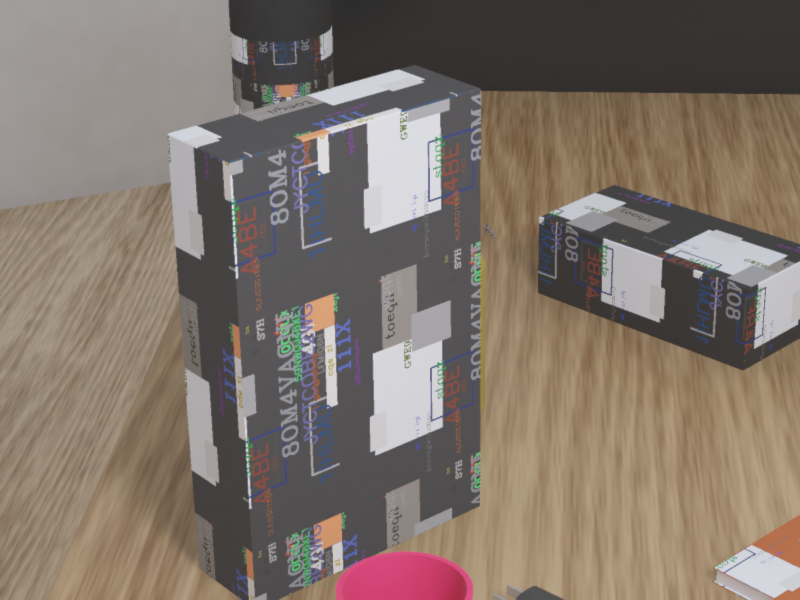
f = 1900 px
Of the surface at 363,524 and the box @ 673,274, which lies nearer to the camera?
surface at 363,524

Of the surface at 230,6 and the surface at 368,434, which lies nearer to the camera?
surface at 368,434

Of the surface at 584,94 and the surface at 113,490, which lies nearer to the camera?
surface at 113,490

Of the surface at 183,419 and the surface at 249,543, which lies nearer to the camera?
surface at 249,543

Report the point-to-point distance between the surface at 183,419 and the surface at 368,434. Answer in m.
0.24

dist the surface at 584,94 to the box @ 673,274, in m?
0.57

